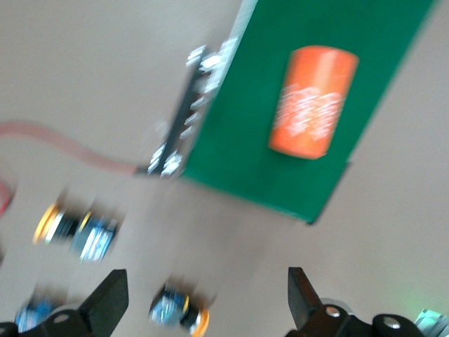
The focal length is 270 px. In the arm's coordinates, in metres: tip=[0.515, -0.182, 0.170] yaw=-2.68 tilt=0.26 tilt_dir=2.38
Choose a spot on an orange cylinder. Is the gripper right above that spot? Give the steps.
Orange cylinder: pixel (318, 80)
Spot straight below the gripper: (204, 174)
Error right in the picture ≈ 0.099 m
Error up in the picture ≈ 0.108 m
Picture right, in the arm's axes = (cos(yaw), sin(yaw)) = (cos(-2.68), sin(-2.68)) = (-0.895, -0.445)
Picture up, in the arm's axes = (-sin(yaw), cos(yaw)) = (0.445, -0.895)
Move = error right * picture right + error up * picture up = 0.099 * (-0.895, -0.445) + 0.108 * (0.445, -0.895) = (-0.041, -0.141) m
New position = tip + move = (0.515, -0.182) + (-0.041, -0.141) = (0.474, -0.323) m
Length of the move = sqrt((-0.041)^2 + (-0.141)^2) = 0.147 m
Lined up (within 0.02 m)? 0.147 >= 0.02, so no
